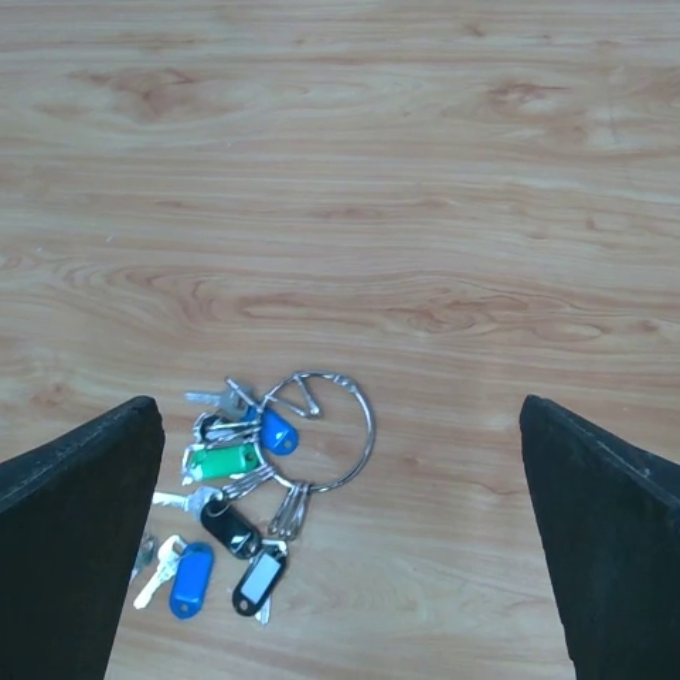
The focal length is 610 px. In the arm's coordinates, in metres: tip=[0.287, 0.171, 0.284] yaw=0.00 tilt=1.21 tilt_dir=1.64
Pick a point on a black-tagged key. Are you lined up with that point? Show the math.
Black-tagged key: pixel (224, 520)
Going straight down, the gripper lands at: (408, 493)
Gap right in the picture ≈ -0.124 m
Gap up in the picture ≈ -0.016 m
Picture right, in the arm's axes = (cos(yaw), sin(yaw)) = (cos(0.00), sin(0.00)) = (1.000, 0.000)
Picture up, in the arm's axes = (-sin(yaw), cos(yaw)) = (0.000, 1.000)
Move = gap right * picture right + gap up * picture up = -0.124 * (1.000, 0.000) + (-0.016) * (0.000, 1.000) = (-0.124, -0.016) m
Target = tip + move = (0.287, 0.171) + (-0.124, -0.016) = (0.163, 0.155) m
Distance to move = sqrt((-0.124)^2 + (-0.016)^2) = 0.125 m
Lined up (within 0.02 m)? 0.125 >= 0.02, so no
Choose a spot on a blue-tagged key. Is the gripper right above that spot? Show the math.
Blue-tagged key: pixel (194, 570)
Going straight down, the gripper lands at: (408, 493)
Gap right in the picture ≈ -0.144 m
Gap up in the picture ≈ -0.048 m
Picture right, in the arm's axes = (cos(yaw), sin(yaw)) = (cos(0.00), sin(0.00)) = (1.000, 0.000)
Picture up, in the arm's axes = (-sin(yaw), cos(yaw)) = (0.000, 1.000)
Move = gap right * picture right + gap up * picture up = -0.144 * (1.000, 0.000) + (-0.048) * (0.000, 1.000) = (-0.144, -0.048) m
Target = tip + move = (0.287, 0.171) + (-0.144, -0.048) = (0.143, 0.123) m
Distance to move = sqrt((-0.144)^2 + (-0.048)^2) = 0.152 m
Lined up (within 0.02 m)? 0.152 >= 0.02, so no
